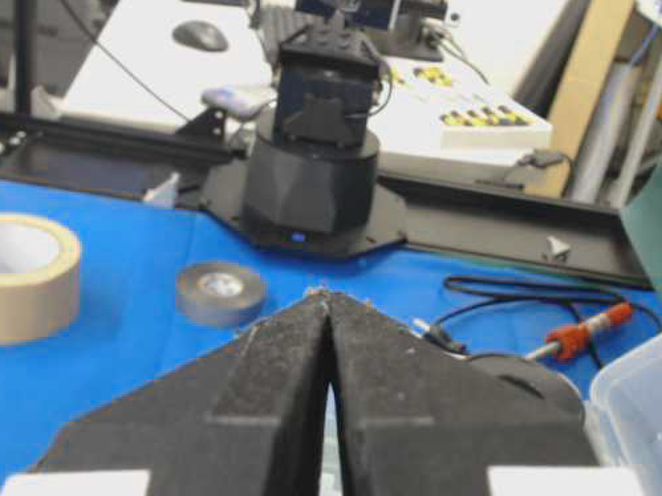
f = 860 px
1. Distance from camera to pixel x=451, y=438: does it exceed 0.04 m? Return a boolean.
true
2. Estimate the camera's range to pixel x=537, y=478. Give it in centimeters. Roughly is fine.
about 8 cm
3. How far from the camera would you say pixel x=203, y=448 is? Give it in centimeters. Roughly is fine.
about 9 cm
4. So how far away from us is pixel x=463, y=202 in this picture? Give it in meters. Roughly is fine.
about 0.95 m
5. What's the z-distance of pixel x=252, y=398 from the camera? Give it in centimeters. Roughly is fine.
about 10 cm
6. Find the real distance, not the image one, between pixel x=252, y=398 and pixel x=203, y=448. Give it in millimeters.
about 16 mm
